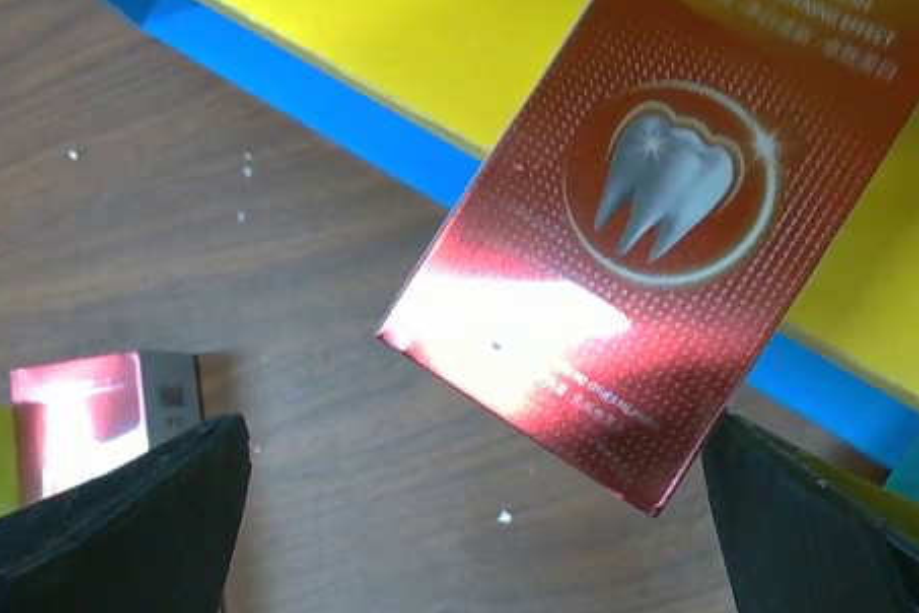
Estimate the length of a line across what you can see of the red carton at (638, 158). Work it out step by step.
Real size: about 5.5 cm
Opposite edges: (534, 92), (813, 269)
Apparent size = sqrt((813 - 534)^2 + (269 - 92)^2) = 330 px
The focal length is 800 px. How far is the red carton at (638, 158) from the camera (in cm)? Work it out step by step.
Depth = focal length * real size / apparent size = 800 * 5.5 / 330 = 13.3 cm
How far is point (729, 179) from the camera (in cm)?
13.1
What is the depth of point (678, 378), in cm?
13.0
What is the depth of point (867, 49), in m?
0.129
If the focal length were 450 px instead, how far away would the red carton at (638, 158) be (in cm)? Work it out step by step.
Depth = focal length * real size / apparent size = 450 * 5.5 / 330 = 7.5 cm
